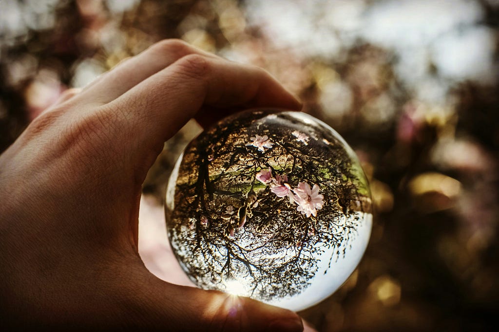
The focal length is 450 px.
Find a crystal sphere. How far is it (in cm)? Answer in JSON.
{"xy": [270, 208], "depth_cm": 16.6}
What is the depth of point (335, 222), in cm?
17.4
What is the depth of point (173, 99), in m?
0.200
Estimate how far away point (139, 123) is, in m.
0.187
